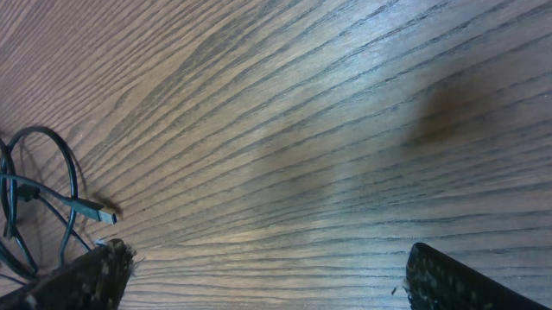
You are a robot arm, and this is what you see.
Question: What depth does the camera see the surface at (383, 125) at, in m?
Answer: Around 0.135 m.

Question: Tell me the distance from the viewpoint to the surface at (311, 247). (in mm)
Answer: Around 169 mm.

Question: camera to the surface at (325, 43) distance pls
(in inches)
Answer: Around 5.3 in.

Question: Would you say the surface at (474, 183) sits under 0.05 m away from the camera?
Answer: No.

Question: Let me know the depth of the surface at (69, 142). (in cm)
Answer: Around 24.2 cm.

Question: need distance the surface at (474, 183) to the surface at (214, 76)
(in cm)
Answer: Around 14.4 cm.

